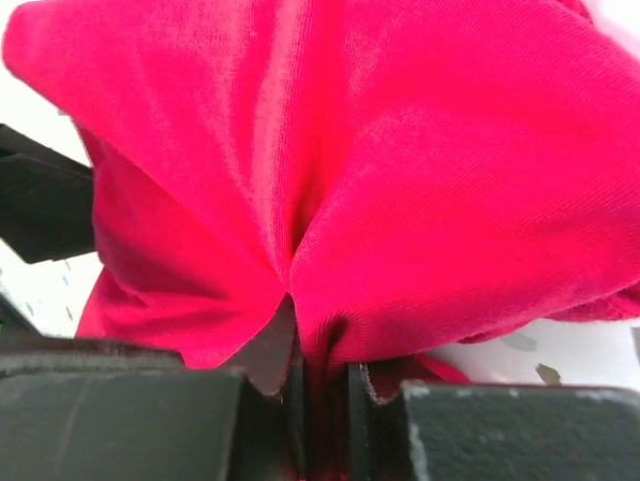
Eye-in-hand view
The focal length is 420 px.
Could you tell me how far apart point (247, 5) and point (258, 216) really are, in millimeters?
Answer: 55
Depth comparison between point (258, 216) and point (544, 451): which is farther?
Answer: point (258, 216)
Give me the depth of point (247, 5). [millimeters]
Answer: 111
How far is point (544, 451) from point (344, 265), in millimeters?
Answer: 68
Which is the far one, point (19, 42) or point (106, 247)?
Answer: point (106, 247)
I need the actual distance from point (19, 42) to point (106, 247), not the on-screen one. [millimeters]
Answer: 76
